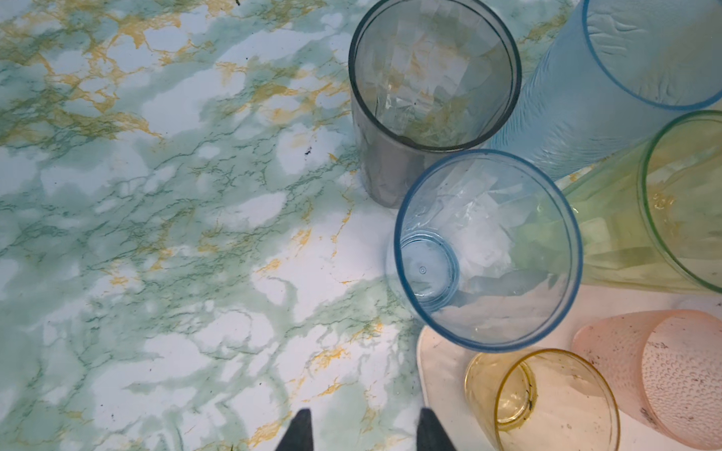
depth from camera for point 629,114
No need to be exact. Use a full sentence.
Point 629,114 is at a depth of 17 centimetres.
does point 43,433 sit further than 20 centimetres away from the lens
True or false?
True.
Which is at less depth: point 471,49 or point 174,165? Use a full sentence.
Between point 174,165 and point 471,49, the nearer to the camera turns out to be point 471,49.
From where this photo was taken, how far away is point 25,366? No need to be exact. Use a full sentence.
The camera is separated from point 25,366 by 26 centimetres.
